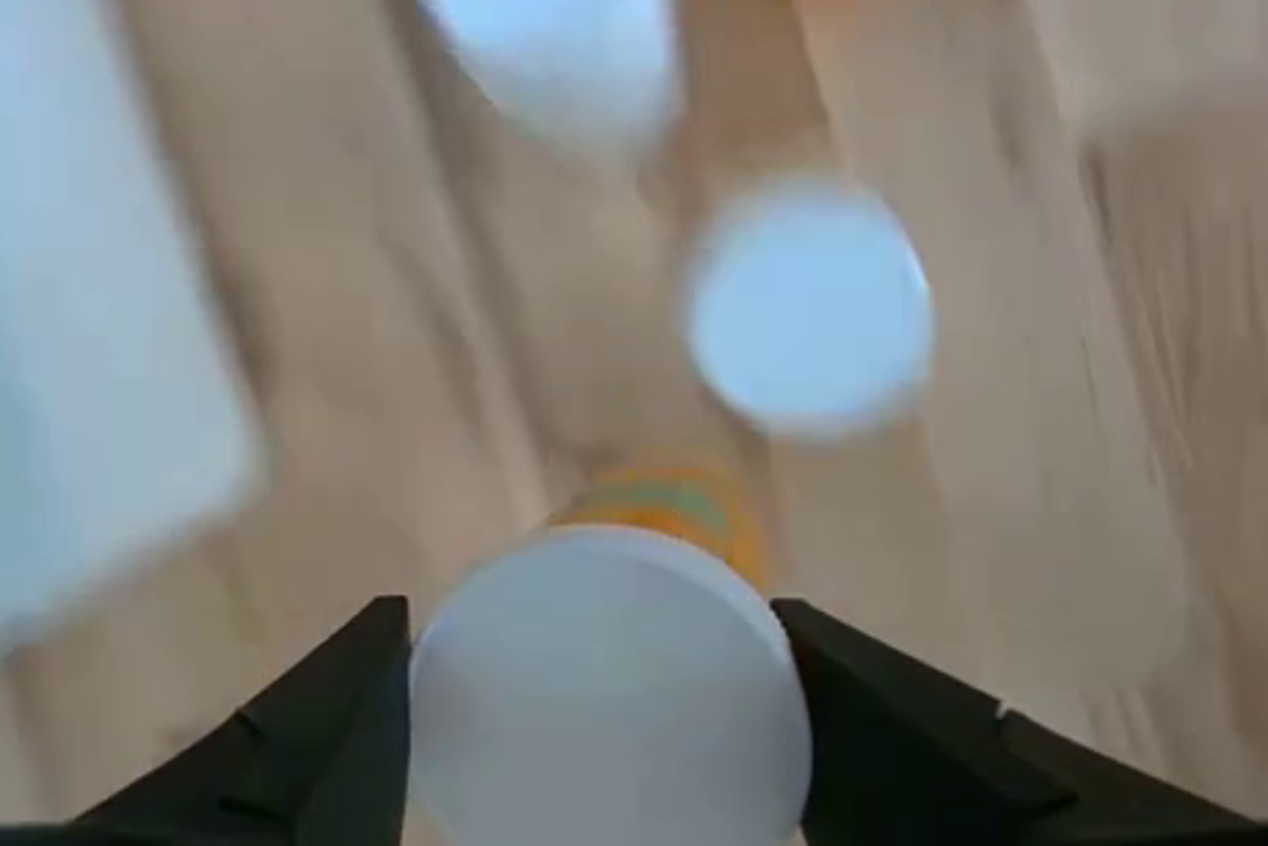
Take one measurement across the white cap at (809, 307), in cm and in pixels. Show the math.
Real size ≈ 3.8 cm
Edges: (690, 307), (930, 307)
Apparent size = 930 - 690 = 240 px
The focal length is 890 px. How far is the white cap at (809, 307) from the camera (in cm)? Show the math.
Depth = focal length · real size / apparent size = 890 · 3.8 / 240 = 14.1 cm
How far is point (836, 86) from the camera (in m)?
0.205
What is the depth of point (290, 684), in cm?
8.1
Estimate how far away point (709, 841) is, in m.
0.099
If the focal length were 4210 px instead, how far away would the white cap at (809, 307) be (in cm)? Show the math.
Depth = focal length · real size / apparent size = 4210 · 3.8 / 240 = 66.7 cm
